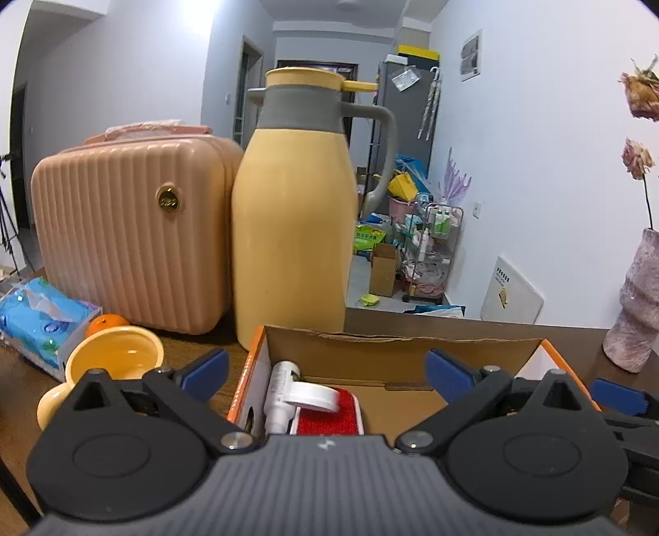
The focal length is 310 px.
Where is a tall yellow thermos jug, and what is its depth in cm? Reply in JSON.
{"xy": [293, 200], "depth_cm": 28.2}
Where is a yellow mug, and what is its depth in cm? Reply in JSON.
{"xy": [127, 350], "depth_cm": 24.6}
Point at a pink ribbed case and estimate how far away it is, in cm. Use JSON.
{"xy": [113, 246], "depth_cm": 29.6}
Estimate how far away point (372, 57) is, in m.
3.599
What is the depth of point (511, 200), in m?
1.229
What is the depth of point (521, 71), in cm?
101.2
